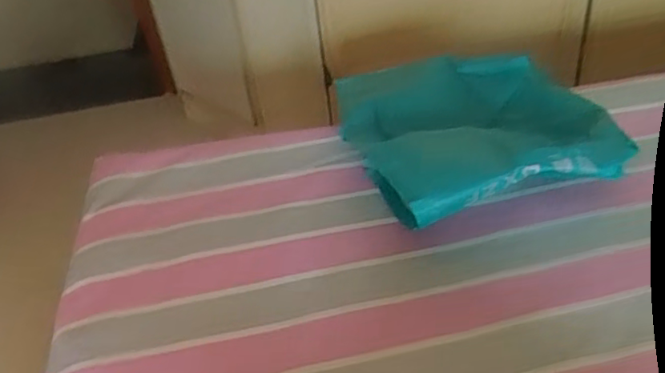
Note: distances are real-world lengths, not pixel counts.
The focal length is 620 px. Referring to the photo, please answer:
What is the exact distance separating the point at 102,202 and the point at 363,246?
395 millimetres

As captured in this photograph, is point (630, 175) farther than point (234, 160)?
No

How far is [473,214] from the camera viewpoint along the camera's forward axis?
2.534 feet

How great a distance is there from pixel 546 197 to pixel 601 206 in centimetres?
6.4

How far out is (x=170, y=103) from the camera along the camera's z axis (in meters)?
2.075

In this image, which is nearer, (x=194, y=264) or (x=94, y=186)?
(x=194, y=264)

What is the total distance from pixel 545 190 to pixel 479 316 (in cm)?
23.0

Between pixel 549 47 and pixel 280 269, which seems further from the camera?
pixel 549 47

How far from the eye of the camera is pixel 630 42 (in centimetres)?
149.3

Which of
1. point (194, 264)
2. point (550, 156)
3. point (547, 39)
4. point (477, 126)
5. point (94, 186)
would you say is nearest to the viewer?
point (550, 156)

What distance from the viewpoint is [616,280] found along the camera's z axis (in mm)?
659

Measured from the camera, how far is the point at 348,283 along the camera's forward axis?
2.280 ft

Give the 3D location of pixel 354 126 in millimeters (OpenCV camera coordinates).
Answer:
(31, -84, 883)

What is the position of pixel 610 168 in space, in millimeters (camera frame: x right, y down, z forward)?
(318, -21, 715)

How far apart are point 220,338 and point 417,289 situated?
8.54 inches

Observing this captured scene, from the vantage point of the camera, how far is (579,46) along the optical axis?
1575 mm

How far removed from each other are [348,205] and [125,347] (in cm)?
32.1

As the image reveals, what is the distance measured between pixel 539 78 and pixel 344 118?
0.923ft

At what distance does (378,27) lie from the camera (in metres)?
1.595

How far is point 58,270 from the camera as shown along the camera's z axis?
2001 mm

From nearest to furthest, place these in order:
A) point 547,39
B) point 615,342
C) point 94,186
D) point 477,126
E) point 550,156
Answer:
1. point 615,342
2. point 550,156
3. point 477,126
4. point 94,186
5. point 547,39

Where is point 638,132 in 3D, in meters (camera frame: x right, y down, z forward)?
(0.434, -0.077, 0.884)

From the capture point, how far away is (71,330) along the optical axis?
27.24 inches
